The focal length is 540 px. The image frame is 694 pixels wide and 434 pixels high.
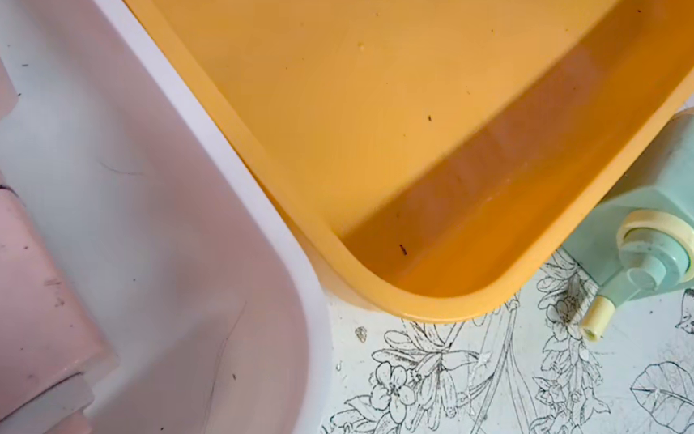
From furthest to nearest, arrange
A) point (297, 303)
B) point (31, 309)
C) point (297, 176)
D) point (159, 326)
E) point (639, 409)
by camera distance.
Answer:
point (639, 409), point (297, 176), point (159, 326), point (297, 303), point (31, 309)

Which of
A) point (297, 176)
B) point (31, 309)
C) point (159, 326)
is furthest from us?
point (297, 176)

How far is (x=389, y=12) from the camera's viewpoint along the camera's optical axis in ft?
0.97

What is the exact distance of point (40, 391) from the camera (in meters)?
0.14

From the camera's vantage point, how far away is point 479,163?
0.935ft

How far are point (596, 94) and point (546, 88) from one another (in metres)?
0.03

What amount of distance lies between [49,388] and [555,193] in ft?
0.63

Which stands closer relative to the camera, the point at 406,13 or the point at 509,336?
the point at 509,336

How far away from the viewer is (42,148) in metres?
0.23

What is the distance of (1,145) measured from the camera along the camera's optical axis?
0.23 m

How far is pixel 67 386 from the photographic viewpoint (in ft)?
0.49

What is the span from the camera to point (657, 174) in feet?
0.74

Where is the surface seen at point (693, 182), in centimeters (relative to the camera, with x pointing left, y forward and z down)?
(-15.0, 22.4, -1.4)

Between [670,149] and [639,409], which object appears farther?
[639,409]

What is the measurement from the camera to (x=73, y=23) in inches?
7.83

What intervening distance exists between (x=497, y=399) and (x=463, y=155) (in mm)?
114

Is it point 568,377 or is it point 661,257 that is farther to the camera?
point 568,377

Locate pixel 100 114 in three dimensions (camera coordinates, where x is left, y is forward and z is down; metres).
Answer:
(0.101, 0.230, -0.041)

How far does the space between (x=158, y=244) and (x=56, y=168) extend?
0.164ft

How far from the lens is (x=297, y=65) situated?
27.1 cm

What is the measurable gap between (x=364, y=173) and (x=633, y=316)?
0.546 ft

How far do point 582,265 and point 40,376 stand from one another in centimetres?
24.6

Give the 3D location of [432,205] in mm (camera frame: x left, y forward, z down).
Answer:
(-43, 271, -7)
